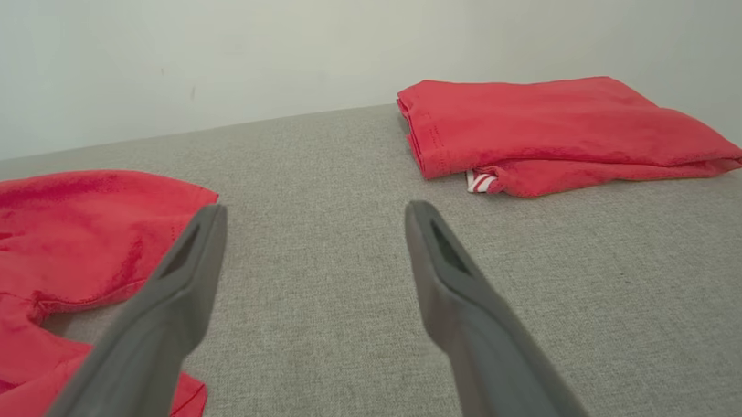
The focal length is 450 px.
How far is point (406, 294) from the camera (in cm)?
24.2
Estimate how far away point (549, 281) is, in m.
0.24
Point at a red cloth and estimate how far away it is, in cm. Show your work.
Position in the image: (556, 136)
Opposite edges: (408, 140), (716, 133)
Apparent span = √((716 - 408)² + (140 - 133)²) = 308 px
Actual span ≈ 22.3 cm
Distance = focal length · actual span / apparent span = 450 · 22.3 / 308 = 32.6 cm
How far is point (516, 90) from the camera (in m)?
0.40
